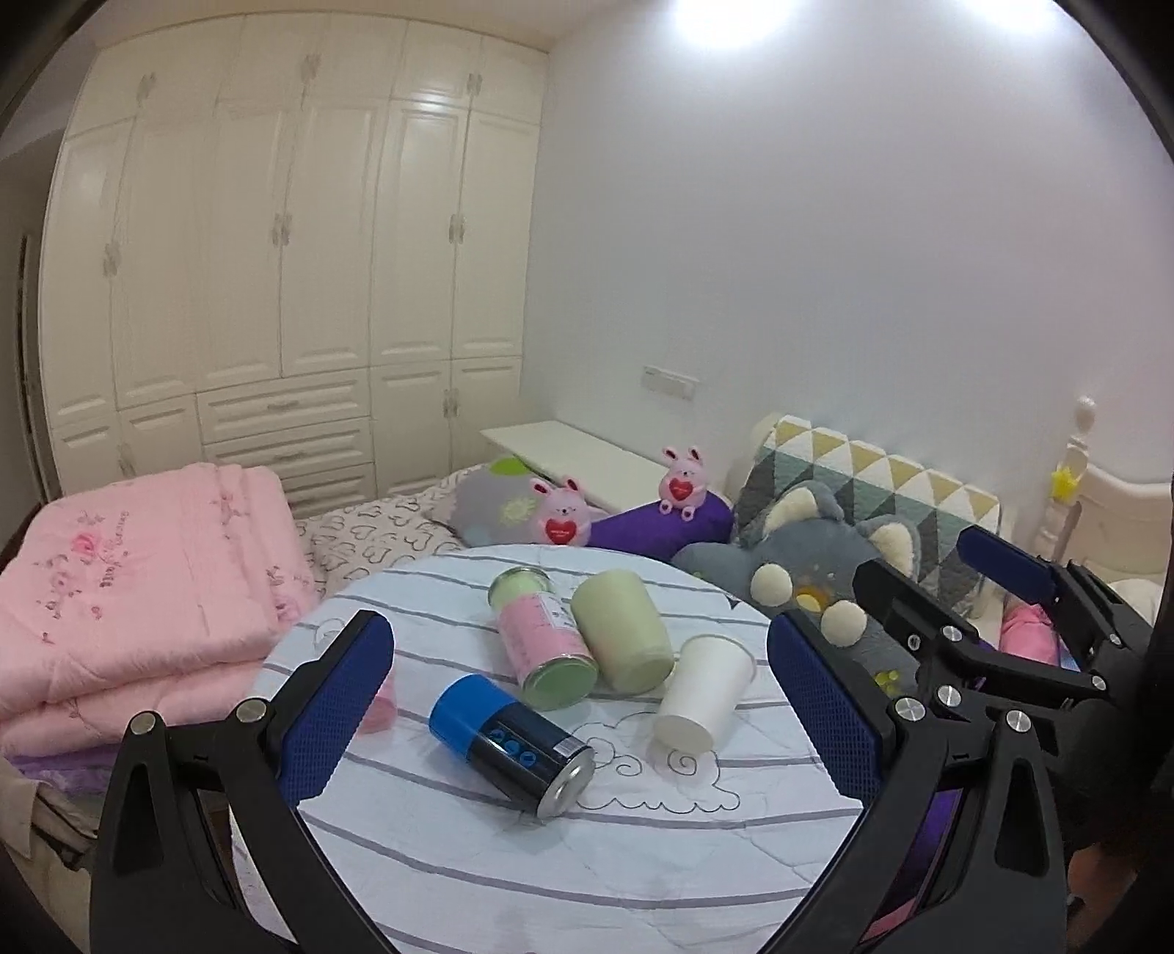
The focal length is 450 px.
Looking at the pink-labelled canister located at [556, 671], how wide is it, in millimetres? 62 mm
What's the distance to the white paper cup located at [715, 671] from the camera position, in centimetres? 32.8 cm
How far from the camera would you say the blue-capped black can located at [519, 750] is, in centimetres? 25.3 cm
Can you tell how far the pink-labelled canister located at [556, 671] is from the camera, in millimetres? 335 mm
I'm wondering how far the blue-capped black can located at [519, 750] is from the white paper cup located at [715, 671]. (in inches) 6.6 in
